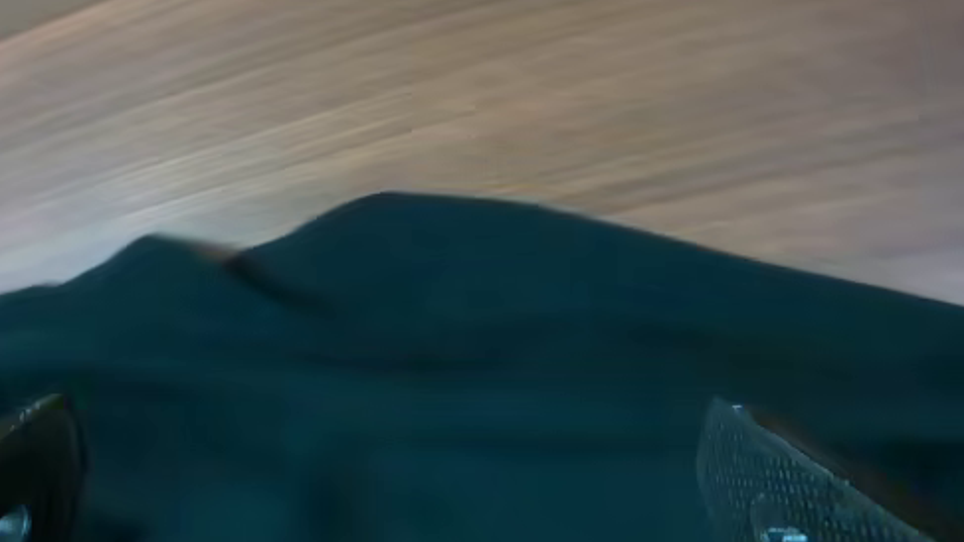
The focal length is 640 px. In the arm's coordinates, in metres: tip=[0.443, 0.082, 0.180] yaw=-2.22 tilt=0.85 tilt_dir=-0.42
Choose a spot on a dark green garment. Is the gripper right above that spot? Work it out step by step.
Dark green garment: at (426, 382)
Spot straight below the gripper: (519, 446)
Gap right in the picture ≈ -0.038 m
Gap up in the picture ≈ 0.027 m
Picture right, in the arm's axes = (cos(yaw), sin(yaw)) = (cos(-2.22), sin(-2.22)) = (-0.605, -0.797)
Picture up, in the arm's axes = (-sin(yaw), cos(yaw)) = (0.797, -0.605)
Move = gap right × picture right + gap up × picture up = -0.038 × (-0.605, -0.797) + 0.027 × (0.797, -0.605) = (0.045, 0.014) m
Target = tip + move = (0.443, 0.082) + (0.045, 0.014) = (0.488, 0.096) m
Distance to move = √(0.045² + 0.014²) = 0.047 m
Lined up (within 0.02 m)? 0.047 ≥ 0.02, so no
